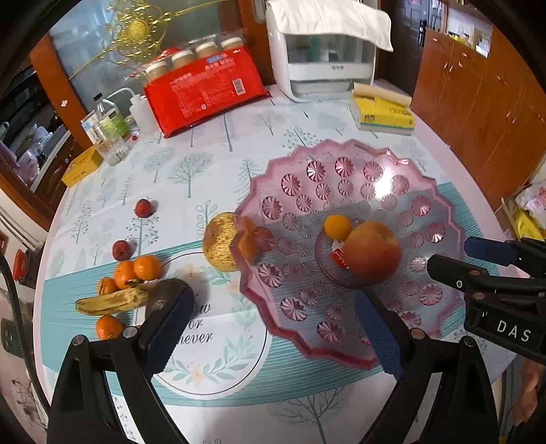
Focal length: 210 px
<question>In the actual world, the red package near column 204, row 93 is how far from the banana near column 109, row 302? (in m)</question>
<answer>0.471 m</answer>
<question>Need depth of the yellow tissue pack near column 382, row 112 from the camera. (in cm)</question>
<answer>33.7 cm</answer>
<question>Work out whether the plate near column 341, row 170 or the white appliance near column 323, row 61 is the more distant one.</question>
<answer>the white appliance</answer>
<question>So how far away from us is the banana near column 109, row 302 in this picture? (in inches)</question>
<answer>8.5 in</answer>
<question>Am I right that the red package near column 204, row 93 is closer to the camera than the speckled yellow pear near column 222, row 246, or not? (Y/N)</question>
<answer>N</answer>
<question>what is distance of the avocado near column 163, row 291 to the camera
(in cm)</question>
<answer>20.9 cm</answer>
